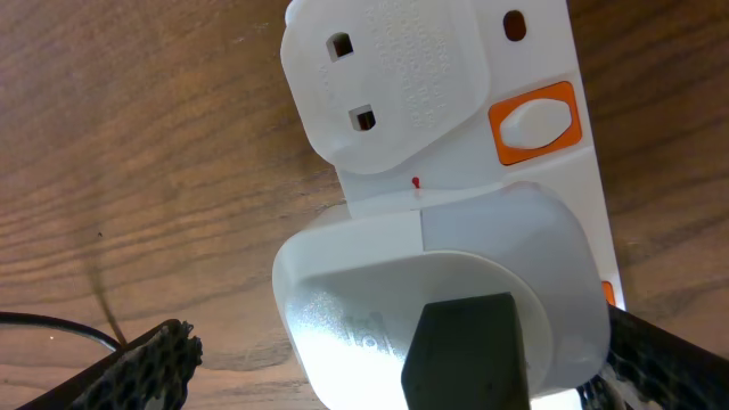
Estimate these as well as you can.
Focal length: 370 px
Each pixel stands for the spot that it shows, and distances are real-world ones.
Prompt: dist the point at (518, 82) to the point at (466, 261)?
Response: About 4.8cm.

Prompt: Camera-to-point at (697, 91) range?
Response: About 9.9cm.

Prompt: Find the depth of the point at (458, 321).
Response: About 6.1cm.

